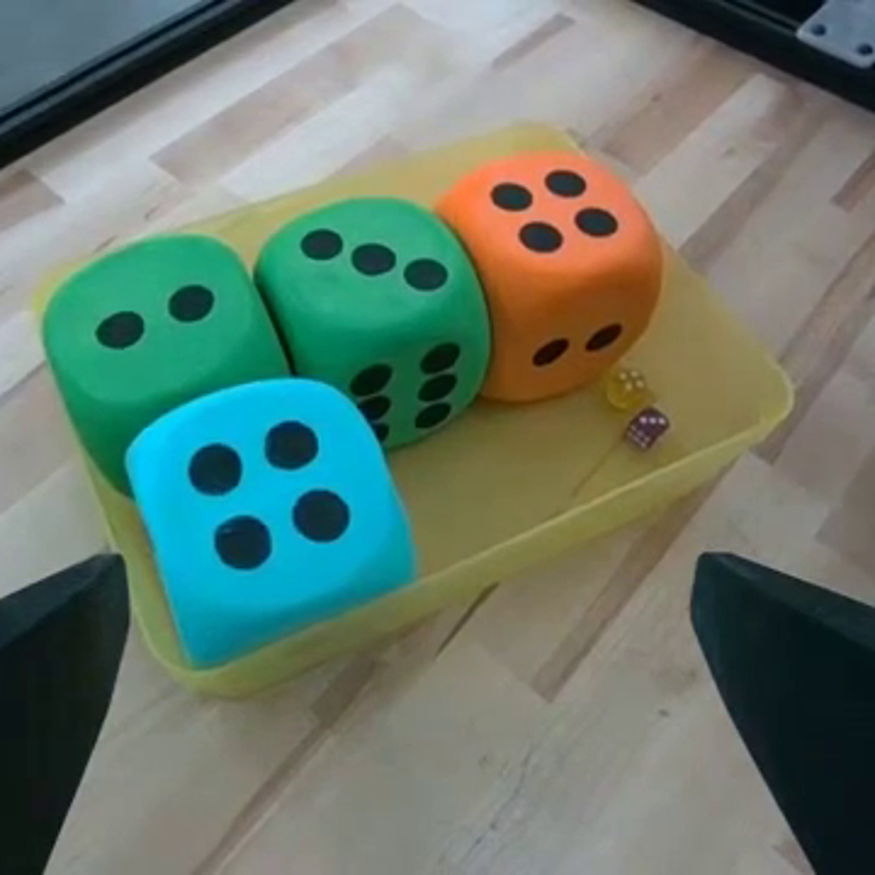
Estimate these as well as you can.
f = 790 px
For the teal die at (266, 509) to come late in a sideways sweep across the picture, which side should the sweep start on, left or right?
right
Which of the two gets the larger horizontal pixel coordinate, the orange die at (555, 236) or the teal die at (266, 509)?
the orange die
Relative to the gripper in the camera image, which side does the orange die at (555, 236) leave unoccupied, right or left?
left
